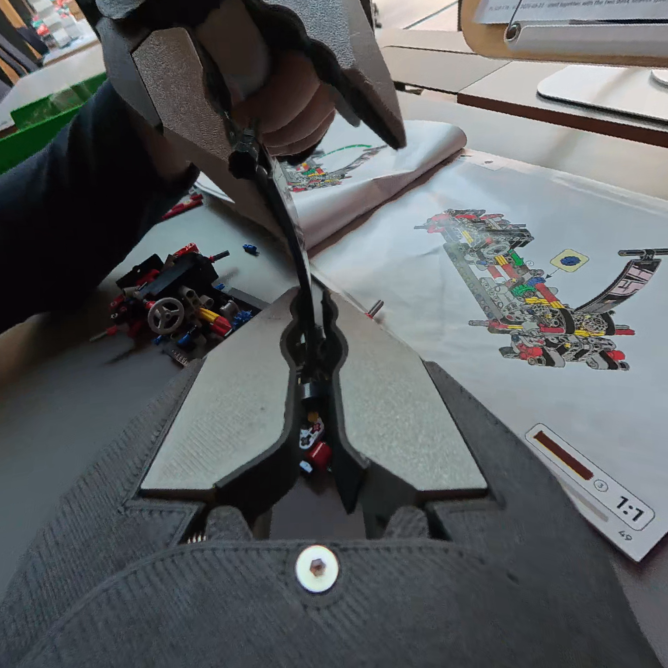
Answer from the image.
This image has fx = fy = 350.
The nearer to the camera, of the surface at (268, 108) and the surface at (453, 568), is the surface at (453, 568).
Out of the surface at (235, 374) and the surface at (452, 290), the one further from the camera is the surface at (452, 290).
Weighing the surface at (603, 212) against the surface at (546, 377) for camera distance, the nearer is the surface at (546, 377).
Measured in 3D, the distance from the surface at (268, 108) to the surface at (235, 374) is 152 mm.
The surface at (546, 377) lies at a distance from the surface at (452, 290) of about 75 mm.
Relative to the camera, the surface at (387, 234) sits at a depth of 276 mm.
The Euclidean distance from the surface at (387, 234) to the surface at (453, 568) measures 252 mm.
